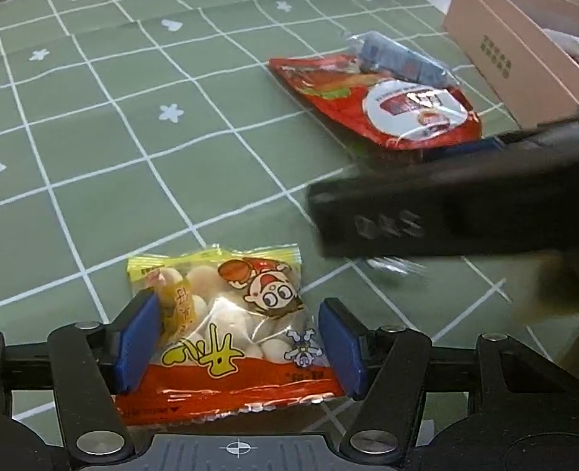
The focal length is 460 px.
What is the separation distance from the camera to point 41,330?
0.491ft

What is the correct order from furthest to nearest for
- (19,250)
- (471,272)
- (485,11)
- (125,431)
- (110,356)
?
(485,11), (471,272), (19,250), (110,356), (125,431)

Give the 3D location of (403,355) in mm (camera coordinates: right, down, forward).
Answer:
(24, 25, 93)

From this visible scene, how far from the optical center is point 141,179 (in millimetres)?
206

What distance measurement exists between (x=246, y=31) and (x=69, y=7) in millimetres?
146

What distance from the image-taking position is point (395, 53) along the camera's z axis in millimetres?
277

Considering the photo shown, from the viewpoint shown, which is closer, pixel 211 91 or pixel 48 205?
pixel 48 205

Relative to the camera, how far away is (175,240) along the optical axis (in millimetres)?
187

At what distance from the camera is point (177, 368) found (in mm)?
128

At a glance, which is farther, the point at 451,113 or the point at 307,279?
the point at 451,113

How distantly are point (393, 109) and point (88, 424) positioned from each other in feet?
0.73

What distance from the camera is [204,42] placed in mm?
295

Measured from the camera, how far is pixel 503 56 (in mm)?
315

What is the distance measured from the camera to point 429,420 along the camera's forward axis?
156 mm

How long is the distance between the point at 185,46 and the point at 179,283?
202 mm

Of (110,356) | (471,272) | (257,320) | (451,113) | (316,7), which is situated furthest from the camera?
(316,7)

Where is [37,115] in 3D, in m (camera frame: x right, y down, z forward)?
(-0.136, -0.064, 0.220)

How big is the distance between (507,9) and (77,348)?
0.36m

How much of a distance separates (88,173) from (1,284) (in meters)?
0.07

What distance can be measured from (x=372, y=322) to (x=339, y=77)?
151 mm

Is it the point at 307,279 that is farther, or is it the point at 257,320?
the point at 307,279

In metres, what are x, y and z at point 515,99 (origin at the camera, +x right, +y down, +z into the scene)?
(0.171, -0.096, 0.306)

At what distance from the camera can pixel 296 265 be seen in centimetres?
15.7
